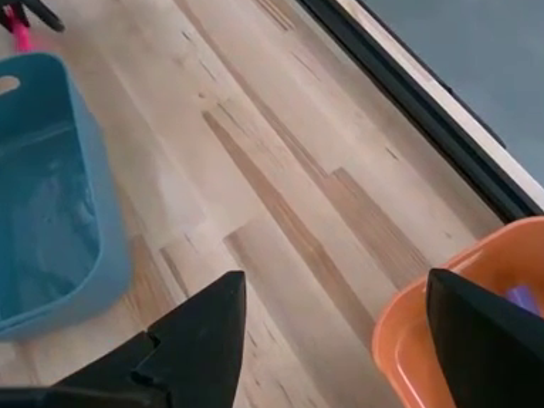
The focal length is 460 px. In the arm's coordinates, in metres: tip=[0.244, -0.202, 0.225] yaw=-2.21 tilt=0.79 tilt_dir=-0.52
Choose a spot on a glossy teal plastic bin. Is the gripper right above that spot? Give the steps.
Glossy teal plastic bin: pixel (26, 246)
Where the gripper would land: (355, 371)
Error right in the picture ≈ -0.267 m
Error up in the picture ≈ 0.098 m
Picture right, in the arm's axes = (cos(yaw), sin(yaw)) = (cos(-2.21), sin(-2.21)) = (-0.597, -0.803)
Picture up, in the arm's axes = (-sin(yaw), cos(yaw)) = (0.803, -0.597)
Move = error right · picture right + error up · picture up = -0.267 · (-0.597, -0.803) + 0.098 · (0.803, -0.597) = (0.238, 0.156) m
Target = tip + move = (0.244, -0.202) + (0.238, 0.156) = (0.482, -0.046) m
Distance to move = √(0.238² + 0.156²) = 0.285 m
Lined up (within 0.02 m)? 0.285 ≥ 0.02, so no
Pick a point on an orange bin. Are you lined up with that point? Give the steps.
Orange bin: pixel (540, 253)
Where the gripper would land: (355, 371)
Error right in the picture ≈ 0.120 m
Error up in the picture ≈ 0.065 m
Picture right, in the arm's axes = (cos(yaw), sin(yaw)) = (cos(-2.21), sin(-2.21)) = (-0.597, -0.803)
Picture up, in the arm's axes = (-sin(yaw), cos(yaw)) = (0.803, -0.597)
Move = error right · picture right + error up · picture up = 0.120 · (-0.597, -0.803) + 0.065 · (0.803, -0.597) = (-0.019, -0.135) m
Target = tip + move = (0.244, -0.202) + (-0.019, -0.135) = (0.225, -0.337) m
Distance to move = √((-0.019)² + (-0.135)²) = 0.136 m
Lined up (within 0.02 m)? 0.136 ≥ 0.02, so no
